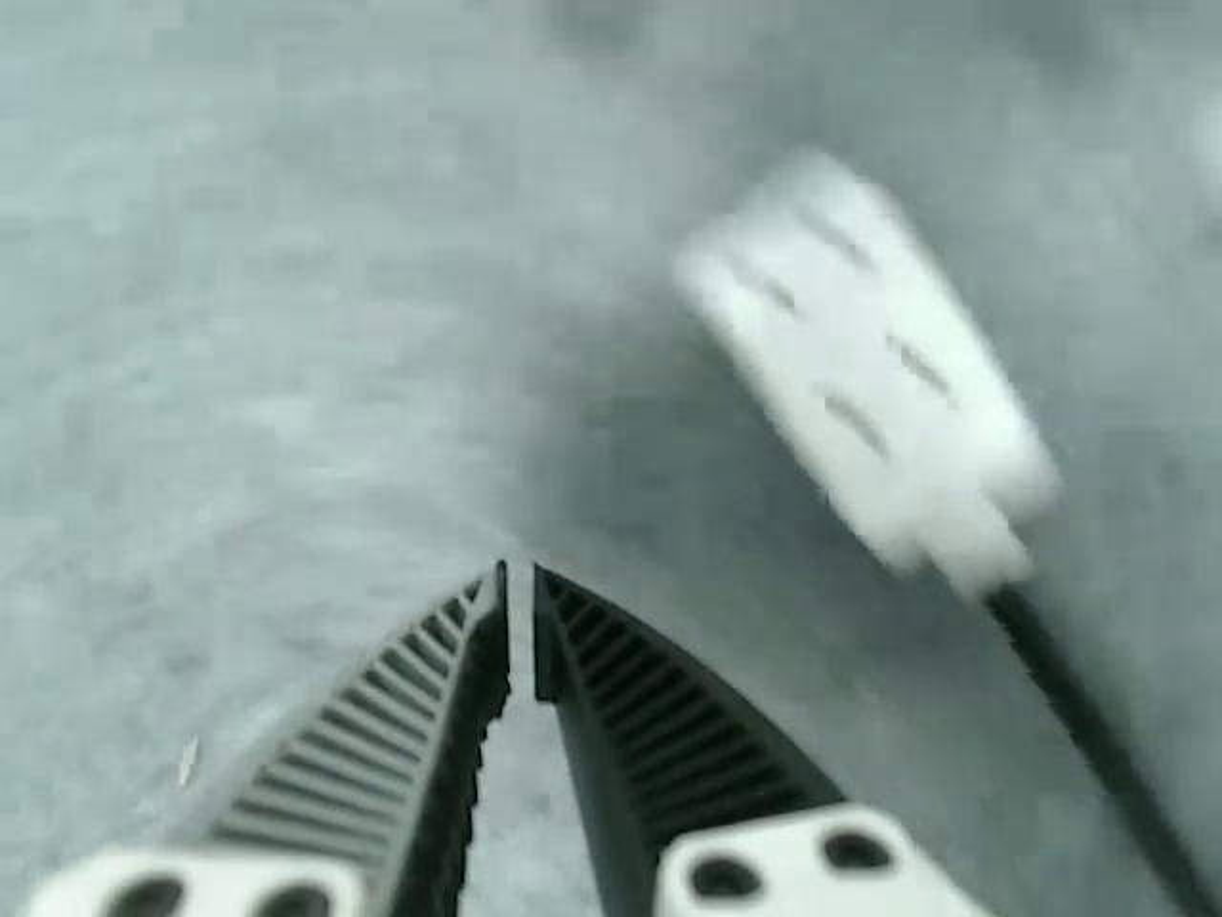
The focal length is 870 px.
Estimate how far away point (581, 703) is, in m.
0.097
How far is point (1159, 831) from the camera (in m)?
0.125
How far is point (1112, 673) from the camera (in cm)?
12.4
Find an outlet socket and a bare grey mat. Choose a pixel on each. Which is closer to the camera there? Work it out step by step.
Outlet socket: pixel (862, 363), depth ≈ 11.1 cm
Bare grey mat: pixel (251, 325), depth ≈ 15.3 cm
Compare the depths: 11.1 < 15.3
Answer: outlet socket
